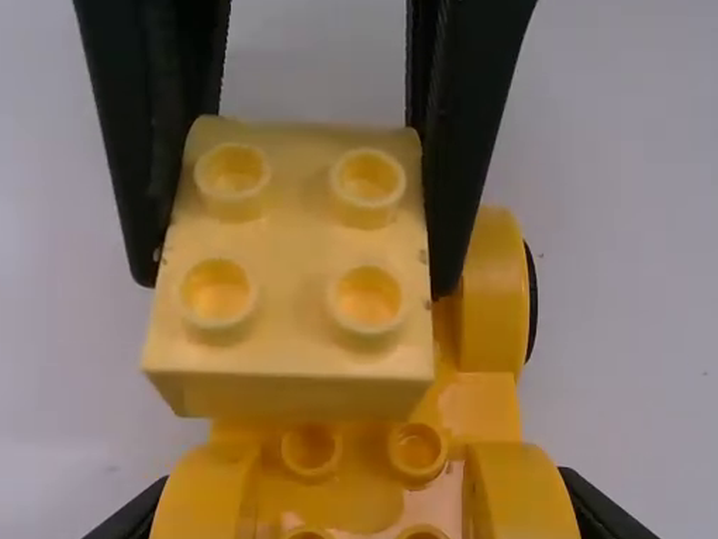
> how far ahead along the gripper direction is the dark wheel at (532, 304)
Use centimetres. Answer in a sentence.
Projected onto the approach axis, the distance from the fingertips to the dark wheel at (532, 304) comes to 2.2 cm.
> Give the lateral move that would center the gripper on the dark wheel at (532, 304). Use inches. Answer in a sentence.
The side-to-side move that centers the gripper on the dark wheel at (532, 304) is 1.2 in right.
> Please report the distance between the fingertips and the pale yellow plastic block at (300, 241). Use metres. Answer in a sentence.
Right now, the pale yellow plastic block at (300, 241) is 0.051 m from the gripper tips.
